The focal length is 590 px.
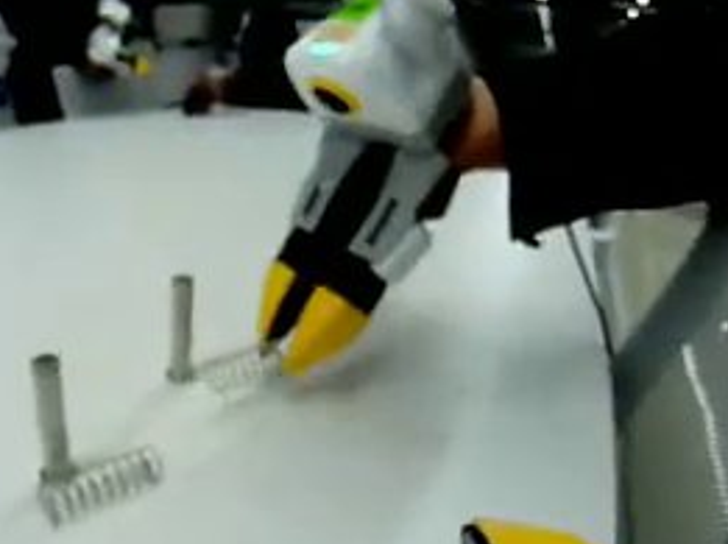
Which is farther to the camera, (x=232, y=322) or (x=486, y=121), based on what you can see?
(x=232, y=322)

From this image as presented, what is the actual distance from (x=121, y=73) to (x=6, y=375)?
1436 mm

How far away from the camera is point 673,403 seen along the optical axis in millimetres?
318

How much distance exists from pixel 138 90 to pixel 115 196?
1.092 meters

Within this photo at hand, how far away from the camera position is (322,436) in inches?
10.96

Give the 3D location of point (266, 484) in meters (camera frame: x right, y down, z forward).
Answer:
(-0.038, 0.091, 0.239)

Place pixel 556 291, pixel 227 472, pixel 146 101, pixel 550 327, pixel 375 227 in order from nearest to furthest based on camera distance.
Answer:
pixel 227 472
pixel 375 227
pixel 550 327
pixel 556 291
pixel 146 101

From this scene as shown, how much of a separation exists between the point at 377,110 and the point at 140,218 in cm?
38.5

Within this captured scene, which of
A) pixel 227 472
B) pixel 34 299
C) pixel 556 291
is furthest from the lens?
pixel 556 291

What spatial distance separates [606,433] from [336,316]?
17.1 cm

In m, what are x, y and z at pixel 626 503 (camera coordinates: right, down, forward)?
(0.148, 0.120, 0.280)

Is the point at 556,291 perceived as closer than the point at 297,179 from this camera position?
Yes

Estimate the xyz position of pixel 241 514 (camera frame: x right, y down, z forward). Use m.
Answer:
(-0.045, 0.098, 0.219)

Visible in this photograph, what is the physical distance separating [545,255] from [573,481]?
382 millimetres

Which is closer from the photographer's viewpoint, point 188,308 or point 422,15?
point 422,15

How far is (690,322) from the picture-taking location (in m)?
0.342

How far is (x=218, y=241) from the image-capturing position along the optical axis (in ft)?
1.741

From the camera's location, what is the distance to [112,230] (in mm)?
529

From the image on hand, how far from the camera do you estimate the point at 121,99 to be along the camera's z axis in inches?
59.75

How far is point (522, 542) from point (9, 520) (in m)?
0.190

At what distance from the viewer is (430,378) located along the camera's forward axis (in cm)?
34.6

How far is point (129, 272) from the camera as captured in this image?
0.436 meters

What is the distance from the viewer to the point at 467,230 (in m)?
0.669
